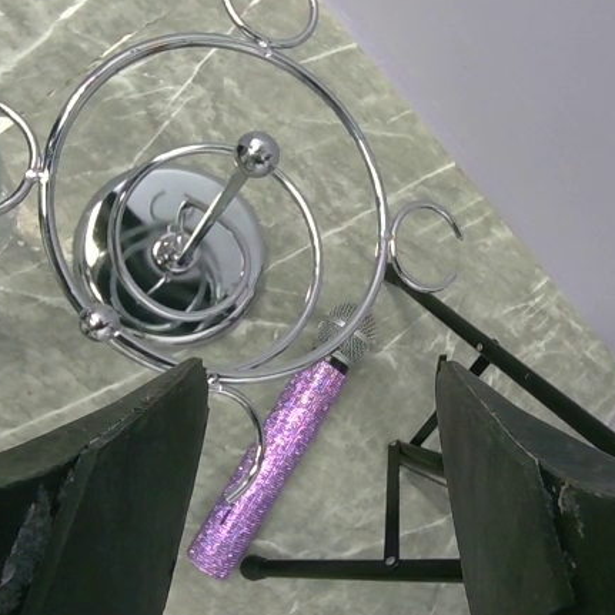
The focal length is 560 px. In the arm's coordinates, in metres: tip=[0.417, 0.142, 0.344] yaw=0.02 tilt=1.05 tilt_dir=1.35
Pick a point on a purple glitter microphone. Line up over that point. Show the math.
Purple glitter microphone: at (266, 463)
Spot straight below the gripper: (178, 371)
Gap right in the picture ≈ 0.067 m
Gap up in the picture ≈ -0.070 m
Picture right, in the arm's axes = (cos(yaw), sin(yaw)) = (cos(0.02), sin(0.02)) = (1.000, 0.020)
Picture up, in the arm's axes = (-sin(yaw), cos(yaw)) = (-0.020, 1.000)
Move = gap right · picture right + gap up · picture up = 0.067 · (1.000, 0.020) + (-0.070) · (-0.020, 1.000) = (0.068, -0.069) m
New position = tip + move = (0.417, 0.142) + (0.068, -0.069) = (0.485, 0.073) m
Distance to move = √(0.068² + (-0.069)²) = 0.097 m
Lined up to begin with (within 0.02 m)? 0.097 ≥ 0.02, so no
